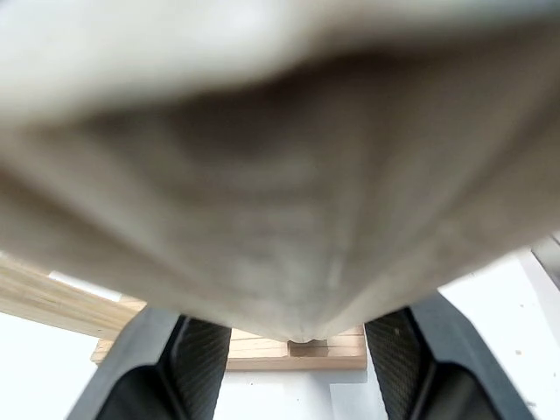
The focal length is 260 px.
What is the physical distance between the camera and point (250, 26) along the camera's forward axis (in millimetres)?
33

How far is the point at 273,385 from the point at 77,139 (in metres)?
0.22

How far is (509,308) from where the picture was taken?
22.0 centimetres

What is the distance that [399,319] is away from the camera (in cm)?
6.3

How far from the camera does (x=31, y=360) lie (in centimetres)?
26.3

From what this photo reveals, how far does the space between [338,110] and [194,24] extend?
0.79 inches

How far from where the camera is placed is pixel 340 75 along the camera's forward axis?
3.4cm

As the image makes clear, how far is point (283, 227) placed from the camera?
4.6 centimetres

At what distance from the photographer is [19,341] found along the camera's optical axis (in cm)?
27.9

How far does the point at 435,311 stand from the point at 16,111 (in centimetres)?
9.0

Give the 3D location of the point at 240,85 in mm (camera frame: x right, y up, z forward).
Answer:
(-6, 17, 33)

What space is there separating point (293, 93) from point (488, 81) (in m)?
0.03

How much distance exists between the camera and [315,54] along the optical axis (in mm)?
34

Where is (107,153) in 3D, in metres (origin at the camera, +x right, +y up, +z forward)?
(-0.024, 0.010, 0.035)

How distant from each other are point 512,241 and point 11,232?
0.291ft

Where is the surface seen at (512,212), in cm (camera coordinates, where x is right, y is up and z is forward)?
(3.8, 0.3, 4.6)

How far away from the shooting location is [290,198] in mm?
43
